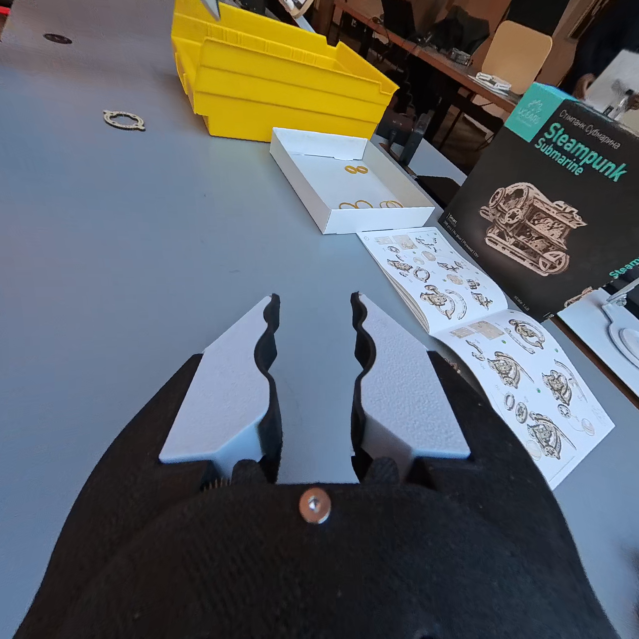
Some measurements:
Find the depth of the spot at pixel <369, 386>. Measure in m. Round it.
0.08
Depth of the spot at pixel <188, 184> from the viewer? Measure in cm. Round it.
30
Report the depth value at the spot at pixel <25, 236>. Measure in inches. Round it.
8
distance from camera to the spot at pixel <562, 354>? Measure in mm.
286
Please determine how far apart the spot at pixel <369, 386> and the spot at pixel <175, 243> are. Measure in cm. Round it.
24
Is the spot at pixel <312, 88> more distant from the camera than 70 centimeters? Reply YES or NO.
NO.
